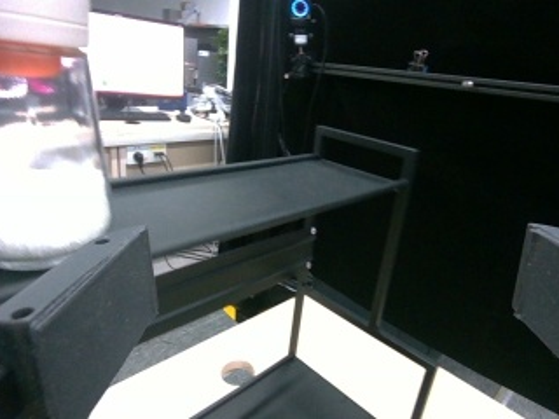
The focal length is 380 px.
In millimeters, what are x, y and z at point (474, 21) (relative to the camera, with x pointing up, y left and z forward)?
(510, -528, 990)

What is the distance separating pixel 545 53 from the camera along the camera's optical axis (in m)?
0.879

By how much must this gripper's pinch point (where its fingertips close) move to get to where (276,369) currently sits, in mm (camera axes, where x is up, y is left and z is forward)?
(-220, 20, 429)

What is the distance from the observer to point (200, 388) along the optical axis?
20.12 inches

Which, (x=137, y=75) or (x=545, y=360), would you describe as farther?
(x=137, y=75)

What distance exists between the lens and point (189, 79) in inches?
81.20

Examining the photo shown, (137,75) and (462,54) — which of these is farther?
(137,75)

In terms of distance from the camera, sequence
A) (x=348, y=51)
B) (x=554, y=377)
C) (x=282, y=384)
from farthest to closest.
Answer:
(x=348, y=51), (x=554, y=377), (x=282, y=384)

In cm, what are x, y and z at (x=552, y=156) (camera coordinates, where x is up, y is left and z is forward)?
(13.0, -66.4, 87.4)

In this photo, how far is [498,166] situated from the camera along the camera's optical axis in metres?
0.966

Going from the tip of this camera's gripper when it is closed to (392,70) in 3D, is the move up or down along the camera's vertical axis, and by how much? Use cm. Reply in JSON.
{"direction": "up", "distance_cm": 43.7}

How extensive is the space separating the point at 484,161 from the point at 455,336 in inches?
20.90

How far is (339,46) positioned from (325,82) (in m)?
0.131

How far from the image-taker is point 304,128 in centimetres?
142.0

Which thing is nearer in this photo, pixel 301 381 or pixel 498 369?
pixel 301 381

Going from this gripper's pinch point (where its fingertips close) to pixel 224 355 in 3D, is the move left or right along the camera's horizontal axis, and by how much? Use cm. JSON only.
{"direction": "left", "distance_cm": 9.8}

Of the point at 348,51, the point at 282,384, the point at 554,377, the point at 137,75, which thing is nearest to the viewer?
the point at 282,384

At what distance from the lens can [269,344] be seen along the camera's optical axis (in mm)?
596

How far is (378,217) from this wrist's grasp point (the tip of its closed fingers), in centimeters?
114.9

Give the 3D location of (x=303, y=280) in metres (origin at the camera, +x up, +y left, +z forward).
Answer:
(-0.086, -0.029, 0.462)

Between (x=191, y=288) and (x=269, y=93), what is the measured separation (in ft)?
3.383

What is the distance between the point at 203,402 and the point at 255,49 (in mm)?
1082

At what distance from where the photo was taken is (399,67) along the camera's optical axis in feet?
3.799

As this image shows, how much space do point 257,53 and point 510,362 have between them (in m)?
1.199

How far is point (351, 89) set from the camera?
4.218ft

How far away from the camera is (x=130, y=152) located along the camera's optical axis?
157.9 cm

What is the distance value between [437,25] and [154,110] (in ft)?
4.523
